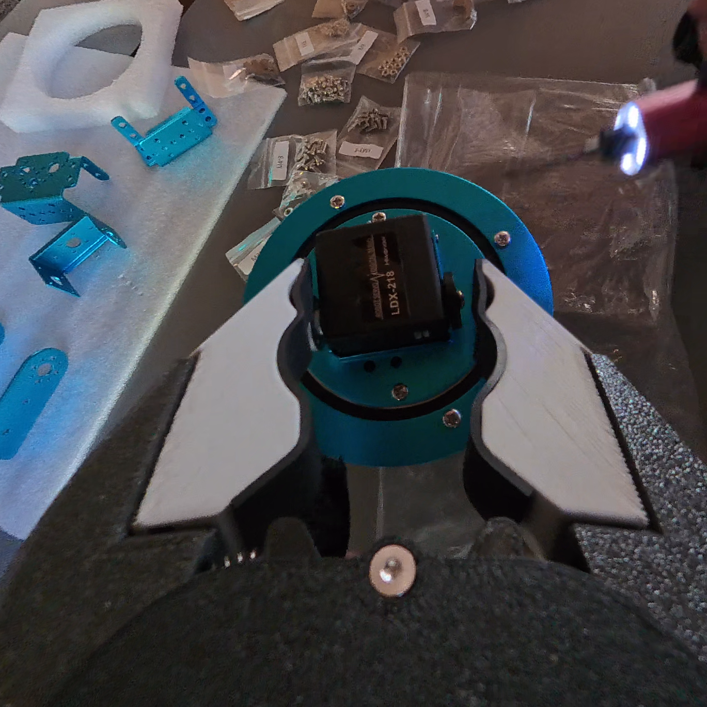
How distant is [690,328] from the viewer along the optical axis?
0.194 m

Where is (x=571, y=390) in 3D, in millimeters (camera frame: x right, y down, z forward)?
(44, 7, 80)

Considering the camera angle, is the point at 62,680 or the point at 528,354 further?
the point at 528,354

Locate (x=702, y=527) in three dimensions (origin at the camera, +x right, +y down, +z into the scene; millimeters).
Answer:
(51, 25, 59)

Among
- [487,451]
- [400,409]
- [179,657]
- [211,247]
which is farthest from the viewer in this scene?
[211,247]

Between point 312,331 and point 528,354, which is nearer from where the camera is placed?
point 528,354

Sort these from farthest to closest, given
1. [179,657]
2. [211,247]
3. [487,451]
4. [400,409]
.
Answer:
[211,247]
[400,409]
[487,451]
[179,657]

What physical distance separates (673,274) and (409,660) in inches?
9.30

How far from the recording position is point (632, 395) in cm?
7.8

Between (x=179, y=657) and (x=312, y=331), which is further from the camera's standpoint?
(x=312, y=331)

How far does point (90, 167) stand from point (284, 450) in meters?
0.306

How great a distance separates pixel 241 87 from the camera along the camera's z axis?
0.290m

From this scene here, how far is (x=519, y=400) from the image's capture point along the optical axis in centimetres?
7.9

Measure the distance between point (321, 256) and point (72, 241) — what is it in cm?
21.3

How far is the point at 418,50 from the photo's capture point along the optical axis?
269mm

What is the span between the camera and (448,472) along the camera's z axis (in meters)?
0.210

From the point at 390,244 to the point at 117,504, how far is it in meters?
0.106

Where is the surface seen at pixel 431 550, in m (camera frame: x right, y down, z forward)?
(0.038, 0.091, 0.206)

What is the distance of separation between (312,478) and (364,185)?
133mm

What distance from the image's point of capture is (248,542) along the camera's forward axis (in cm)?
7.3

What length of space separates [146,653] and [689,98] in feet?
0.527

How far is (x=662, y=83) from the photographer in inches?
8.70

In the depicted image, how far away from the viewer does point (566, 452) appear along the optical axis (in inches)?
2.74
